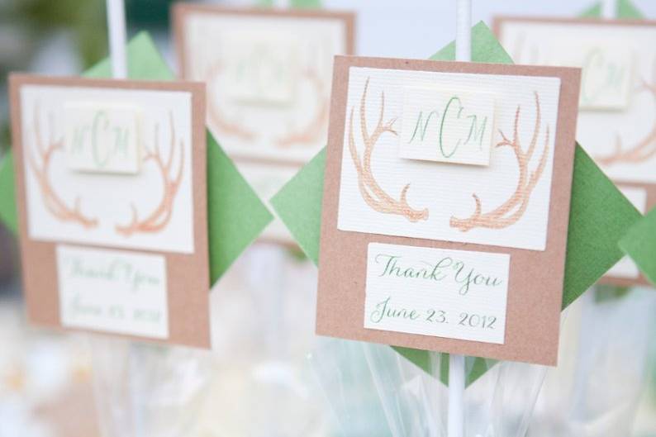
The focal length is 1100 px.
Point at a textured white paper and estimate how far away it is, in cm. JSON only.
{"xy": [440, 178], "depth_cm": 26.0}
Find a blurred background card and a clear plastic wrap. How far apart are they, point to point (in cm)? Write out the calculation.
Blurred background card: pixel (112, 206), depth ≈ 30.0 cm
Clear plastic wrap: pixel (418, 393), depth ≈ 29.0 cm
Gap across the image ≈ 9.7 cm
Depth gap = 30.0 - 29.0 = 1.0 cm
Distance = √(gap across the image² + depth gap²) = √(9.7² + 1.0²) = 9.8 cm
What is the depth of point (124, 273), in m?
0.304
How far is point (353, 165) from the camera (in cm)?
26.5
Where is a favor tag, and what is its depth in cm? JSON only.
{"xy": [448, 210], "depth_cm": 26.0}
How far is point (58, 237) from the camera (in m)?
0.309
